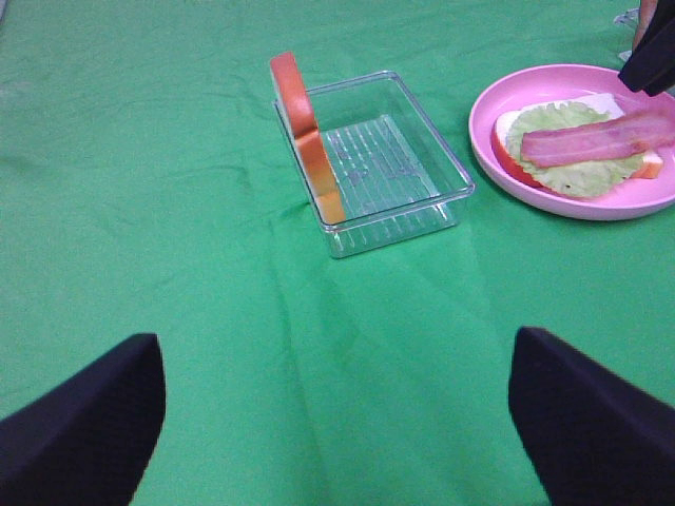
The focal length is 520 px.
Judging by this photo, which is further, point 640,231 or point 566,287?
point 640,231

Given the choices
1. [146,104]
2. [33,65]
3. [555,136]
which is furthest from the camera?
[33,65]

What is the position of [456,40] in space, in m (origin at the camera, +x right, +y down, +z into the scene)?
(0.154, -0.242, 0.668)

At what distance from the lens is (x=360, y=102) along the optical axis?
1.828 feet

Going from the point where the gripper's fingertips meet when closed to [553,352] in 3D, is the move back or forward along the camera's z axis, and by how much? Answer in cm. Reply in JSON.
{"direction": "back", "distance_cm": 1.8}

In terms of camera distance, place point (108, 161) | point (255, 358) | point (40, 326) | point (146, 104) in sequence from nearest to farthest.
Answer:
point (255, 358) < point (40, 326) < point (108, 161) < point (146, 104)

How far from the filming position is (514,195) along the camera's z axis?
471 mm

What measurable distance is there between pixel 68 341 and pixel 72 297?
4.2 cm

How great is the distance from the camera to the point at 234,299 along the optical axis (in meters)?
0.430

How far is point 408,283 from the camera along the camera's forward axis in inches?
16.88

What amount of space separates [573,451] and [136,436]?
0.273 feet

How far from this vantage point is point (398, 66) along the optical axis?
0.637 m

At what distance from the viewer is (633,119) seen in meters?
0.498

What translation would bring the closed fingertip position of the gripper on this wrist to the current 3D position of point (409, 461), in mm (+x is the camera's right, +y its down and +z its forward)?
(48, 118, 218)

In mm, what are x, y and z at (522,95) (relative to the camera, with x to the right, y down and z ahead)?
(200, -144, 559)

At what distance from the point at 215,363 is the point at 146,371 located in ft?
0.976

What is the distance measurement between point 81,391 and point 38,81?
70.5 centimetres

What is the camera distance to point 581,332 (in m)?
0.390

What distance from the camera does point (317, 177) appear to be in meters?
0.421

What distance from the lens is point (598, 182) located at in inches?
18.06

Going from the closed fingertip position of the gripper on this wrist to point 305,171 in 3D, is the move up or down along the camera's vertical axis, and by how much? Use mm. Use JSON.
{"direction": "up", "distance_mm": 79}

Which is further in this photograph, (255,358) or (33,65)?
(33,65)

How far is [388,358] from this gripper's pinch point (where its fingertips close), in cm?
27.6

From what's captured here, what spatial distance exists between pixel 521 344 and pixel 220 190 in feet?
1.429

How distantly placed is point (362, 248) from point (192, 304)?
0.150 metres

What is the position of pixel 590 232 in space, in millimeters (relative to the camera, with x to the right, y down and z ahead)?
(219, 2, 451)

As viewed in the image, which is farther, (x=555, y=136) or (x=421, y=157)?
(x=421, y=157)
